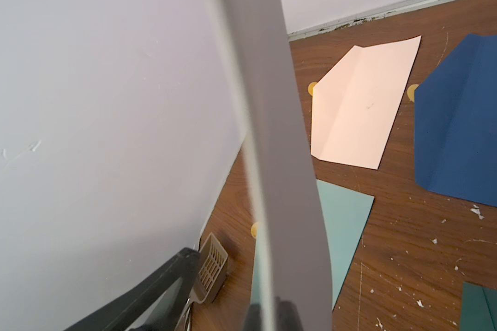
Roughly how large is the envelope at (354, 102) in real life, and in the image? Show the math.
Real span ≈ 22.4 cm
Opposite edges: (335, 162), (373, 46)
Span in the image = √((373 − 335)² + (162 − 46)²) = 122 px
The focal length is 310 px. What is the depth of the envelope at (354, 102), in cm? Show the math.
Distance from the camera = focal length × real span ÷ span in the image = 310 × 22.4 ÷ 122 = 56.9 cm
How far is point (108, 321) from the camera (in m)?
0.17
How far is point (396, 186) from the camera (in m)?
0.43
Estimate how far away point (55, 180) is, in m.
0.57
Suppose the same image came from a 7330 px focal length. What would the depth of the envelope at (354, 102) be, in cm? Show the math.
Distance from the camera = focal length × real span ÷ span in the image = 7330 × 22.4 ÷ 122 = 1345.8 cm
